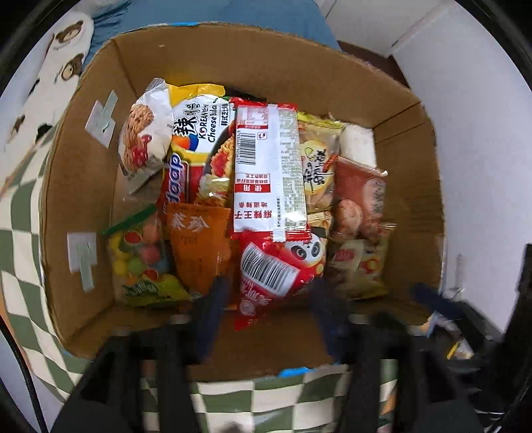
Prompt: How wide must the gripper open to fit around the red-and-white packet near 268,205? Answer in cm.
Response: roughly 5 centimeters

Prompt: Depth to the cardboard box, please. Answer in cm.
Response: 15 centimeters, roughly.

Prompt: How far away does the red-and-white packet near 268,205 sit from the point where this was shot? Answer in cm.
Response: Its depth is about 15 centimeters.

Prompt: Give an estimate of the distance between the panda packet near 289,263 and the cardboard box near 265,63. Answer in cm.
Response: approx 18 centimeters

